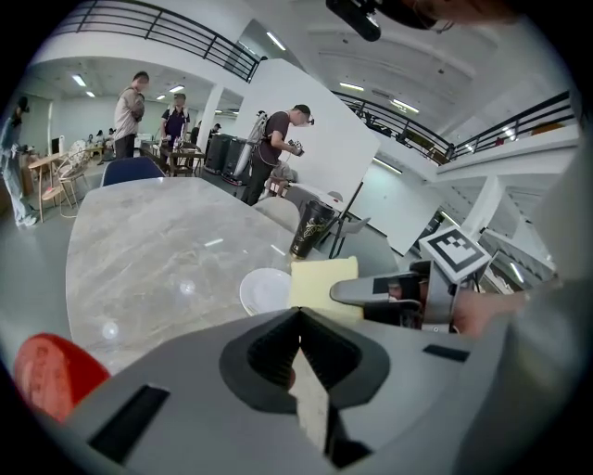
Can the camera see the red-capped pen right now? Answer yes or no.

No.

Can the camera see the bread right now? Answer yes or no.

Yes.

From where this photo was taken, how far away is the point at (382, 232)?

4.49 m.

